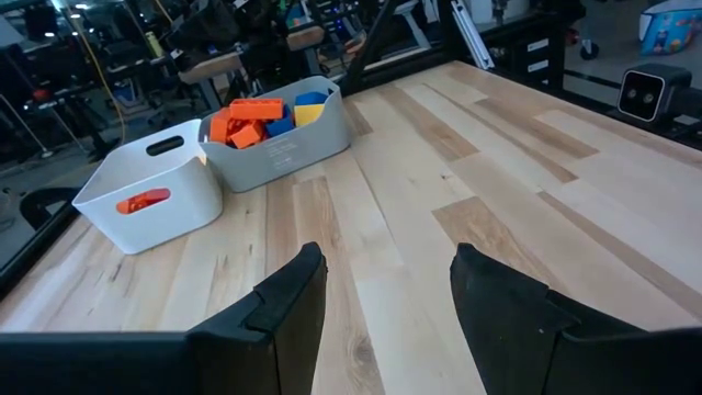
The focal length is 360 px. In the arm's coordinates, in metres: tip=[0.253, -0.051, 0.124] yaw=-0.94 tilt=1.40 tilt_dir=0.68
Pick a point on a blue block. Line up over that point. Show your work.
Blue block: at (279, 126)
Where the gripper would land: below the picture
Error right in the picture ≈ -0.127 m
Error up in the picture ≈ 0.362 m
Picture right, in the arm's axes = (cos(yaw), sin(yaw)) = (cos(-0.94), sin(-0.94)) = (0.590, -0.808)
Picture up, in the arm's axes = (-sin(yaw), cos(yaw)) = (0.808, 0.590)
Move = error right × picture right + error up × picture up = -0.127 × (0.590, -0.808) + 0.362 × (0.808, 0.590) = (0.218, 0.316) m
Target = tip + move = (0.253, -0.051) + (0.218, 0.316) = (0.471, 0.265) m
Distance to move = √(0.218² + 0.316²) = 0.384 m
Already lined up (within 0.02 m)? 0.384 ≥ 0.02, so no
